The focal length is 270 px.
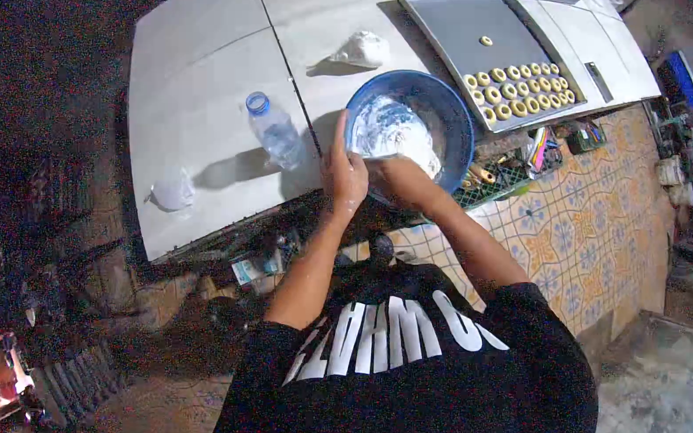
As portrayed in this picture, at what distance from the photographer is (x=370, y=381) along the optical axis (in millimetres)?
247

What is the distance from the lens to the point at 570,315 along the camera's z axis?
140.6 centimetres

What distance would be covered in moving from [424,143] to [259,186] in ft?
1.180

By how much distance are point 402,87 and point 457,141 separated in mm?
163

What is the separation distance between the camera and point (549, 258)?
1.429 metres

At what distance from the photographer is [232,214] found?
558 millimetres

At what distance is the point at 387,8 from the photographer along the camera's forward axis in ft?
1.797

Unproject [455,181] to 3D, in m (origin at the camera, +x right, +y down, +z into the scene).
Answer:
(0.235, -0.078, 0.551)

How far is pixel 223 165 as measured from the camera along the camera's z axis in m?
0.575

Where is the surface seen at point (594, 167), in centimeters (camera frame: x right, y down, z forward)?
(193.4, -43.1, 141.6)

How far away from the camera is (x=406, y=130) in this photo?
0.530 m

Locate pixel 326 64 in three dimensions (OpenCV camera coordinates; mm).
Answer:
(-48, -362, 571)

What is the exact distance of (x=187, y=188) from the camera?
1.743 ft

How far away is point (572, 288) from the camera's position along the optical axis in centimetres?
139.8
